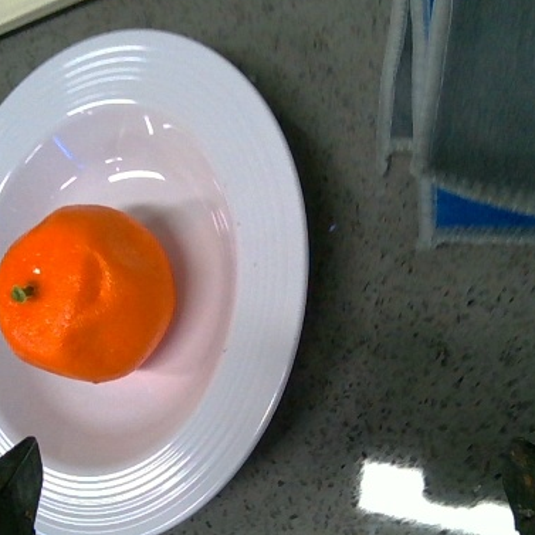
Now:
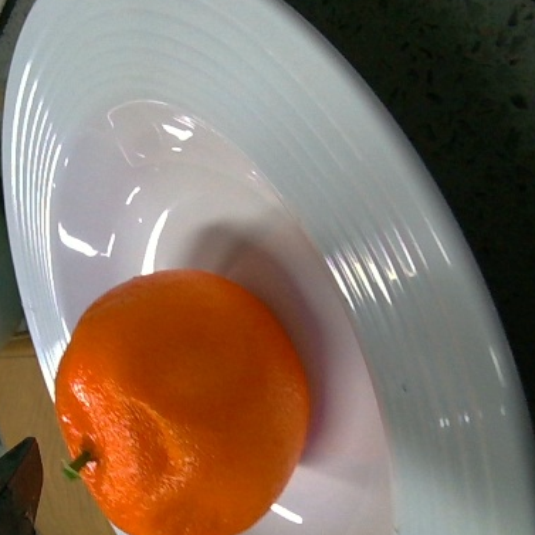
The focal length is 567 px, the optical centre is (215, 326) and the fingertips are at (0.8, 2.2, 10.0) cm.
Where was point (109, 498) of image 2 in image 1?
[33, 322]
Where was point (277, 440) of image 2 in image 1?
[158, 314]
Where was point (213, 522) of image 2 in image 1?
[100, 357]
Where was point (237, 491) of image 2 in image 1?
[126, 337]
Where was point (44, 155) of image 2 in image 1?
[45, 117]
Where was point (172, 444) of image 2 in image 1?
[106, 286]
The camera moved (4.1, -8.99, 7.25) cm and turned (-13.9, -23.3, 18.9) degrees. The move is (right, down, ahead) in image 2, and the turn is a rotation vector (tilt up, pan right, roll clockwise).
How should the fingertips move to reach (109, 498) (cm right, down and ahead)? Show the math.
Match in image 1: (33, 322)
Lens distortion: small
Corrected for the turn = (33, 322) rotated by (13.9, 23.3, -18.9) degrees = (251, 206)
Parallax in y = 206 - 498 = -292 px
Pixels from centre = 206 - 326 = -120 px
Depth = (focal length * move down - pixels from centre * move ahead) / parallax = (567 * (-8.99) - (-120) * 7.25) / (-292) = (-5097.33 - (-870)) / (-292) = -4227.33 / (-292) = 14.5 cm
Right of the camera = (x - centre x) * depth / focal length = (109 - 215) * 14.5 / 567 = -2.7 cm
Down from the camera = (y - centre y) * depth / focal length = (498 - 326) * 14.5 / 567 = 4.4 cm
Offset = (right, down, depth) - fingertips = (-2.7, 4.4, 14.5) - (0.8, 2.2, 10.0) = (-3.5, 2.2, 4.5) cm
Would closing now pinch that exact spot? no
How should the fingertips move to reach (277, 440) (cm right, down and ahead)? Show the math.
Match in image 1: (158, 314)
Lens distortion: small
Corrected for the turn = (158, 314) rotated by (13.9, 23.3, -18.9) degrees = (368, 151)
Parallax in y = 151 - 440 = -289 px
Pixels from centre = 151 - 326 = -175 px
Depth = (focal length * move down - pixels from centre * move ahead) / parallax = (567 * (-8.99) - (-175) * 7.25) / (-289) = (-5097.33 - (-1268.75)) / (-289) = -3828.58 / (-289) = 13.2 cm
Right of the camera = (x - centre x) * depth / focal length = (277 - 215) * 13.2 / 567 = 1.4 cm
Down from the camera = (y - centre y) * depth / focal length = (440 - 326) * 13.2 / 567 = 2.7 cm
Offset = (right, down, depth) - fingertips = (1.4, 2.7, 13.2) - (0.8, 2.2, 10.0) = (0.6, 0.5, 3.2) cm
Would closing now pinch that exact spot? no
